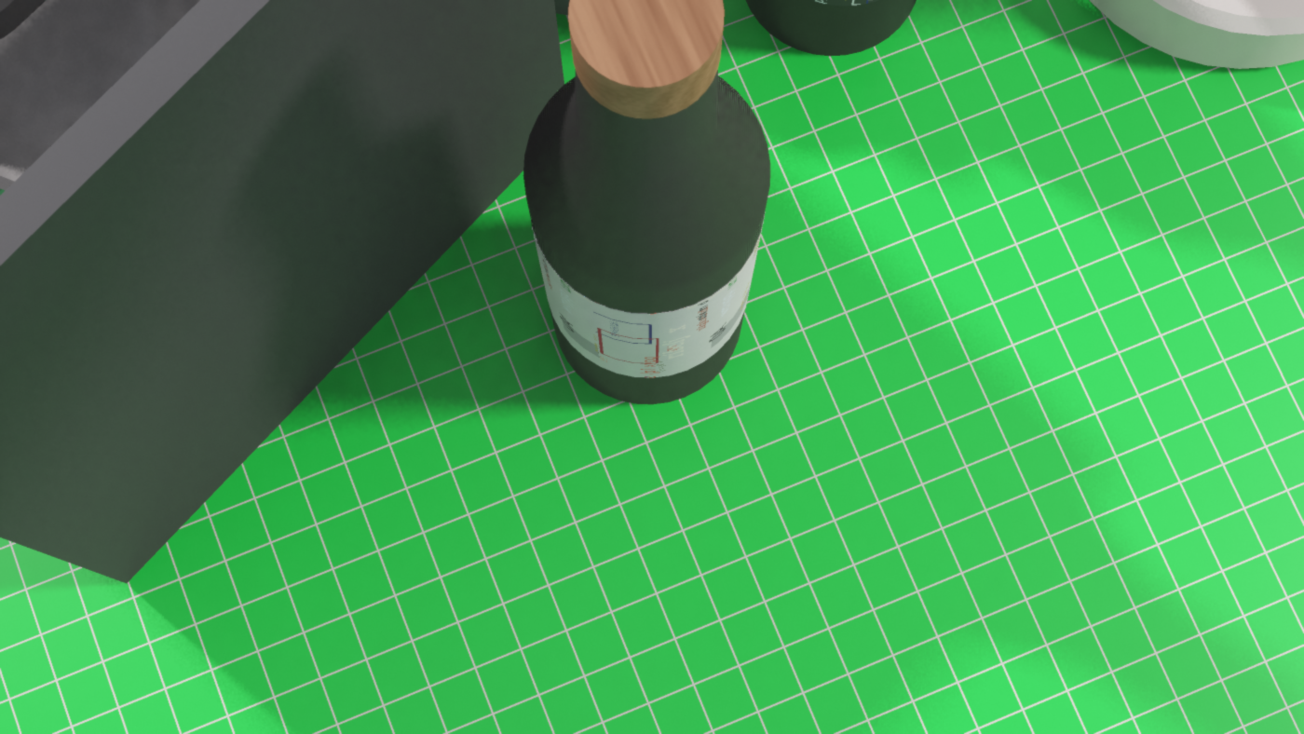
How far away does the bottle at <646, 199> sit from the point where this was shot, in millimetres? -> 406
What's the distance between the bottle at <646, 199> and point <748, 3>, in millimetres? -> 211
How far is point <657, 275> to point <284, 248>, in millimetres? -> 102
Point <567, 63> — depth, in millimetres? -> 595
